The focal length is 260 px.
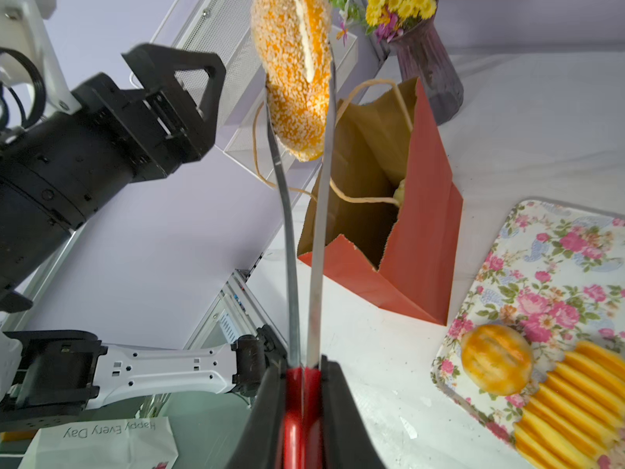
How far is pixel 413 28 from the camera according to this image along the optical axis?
1.356 ft

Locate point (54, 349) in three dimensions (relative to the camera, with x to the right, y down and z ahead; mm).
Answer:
(-315, 131, 307)

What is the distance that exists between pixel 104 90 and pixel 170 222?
1.678 feet

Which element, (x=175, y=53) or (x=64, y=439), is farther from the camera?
(x=64, y=439)

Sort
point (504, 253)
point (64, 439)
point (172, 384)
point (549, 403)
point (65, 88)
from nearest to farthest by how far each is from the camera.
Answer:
point (65, 88), point (549, 403), point (172, 384), point (504, 253), point (64, 439)

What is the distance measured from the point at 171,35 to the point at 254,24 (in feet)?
1.528

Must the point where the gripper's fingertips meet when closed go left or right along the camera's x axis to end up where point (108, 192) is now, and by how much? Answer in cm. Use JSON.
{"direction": "left", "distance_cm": 13.8}

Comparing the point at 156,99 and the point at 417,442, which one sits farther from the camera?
the point at 417,442

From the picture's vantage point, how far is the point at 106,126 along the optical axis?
17.0cm

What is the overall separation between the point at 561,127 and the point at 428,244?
0.315 m

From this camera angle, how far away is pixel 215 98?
0.668ft

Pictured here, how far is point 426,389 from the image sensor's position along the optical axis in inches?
16.25

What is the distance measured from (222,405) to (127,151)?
630 mm

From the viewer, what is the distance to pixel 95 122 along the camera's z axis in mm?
166

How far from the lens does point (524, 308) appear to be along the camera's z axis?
1.247ft

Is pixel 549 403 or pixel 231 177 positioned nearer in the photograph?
pixel 549 403

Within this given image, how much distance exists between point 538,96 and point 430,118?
0.306 meters

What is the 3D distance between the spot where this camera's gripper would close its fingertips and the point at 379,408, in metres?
0.419

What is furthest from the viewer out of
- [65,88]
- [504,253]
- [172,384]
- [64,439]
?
[64,439]

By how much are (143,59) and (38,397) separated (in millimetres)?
355

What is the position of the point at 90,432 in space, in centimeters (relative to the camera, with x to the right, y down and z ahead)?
(-49.2, 40.8, 56.3)

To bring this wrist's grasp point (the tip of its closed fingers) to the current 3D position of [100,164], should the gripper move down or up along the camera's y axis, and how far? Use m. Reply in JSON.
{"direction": "up", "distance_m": 0.092}

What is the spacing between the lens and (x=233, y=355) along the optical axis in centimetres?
44.7

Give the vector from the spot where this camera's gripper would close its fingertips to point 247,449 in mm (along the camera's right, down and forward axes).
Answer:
(-11, -4, -37)

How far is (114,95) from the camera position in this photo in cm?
15.5

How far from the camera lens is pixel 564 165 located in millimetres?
416

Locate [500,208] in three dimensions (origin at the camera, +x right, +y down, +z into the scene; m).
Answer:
(0.305, -0.039, 0.442)
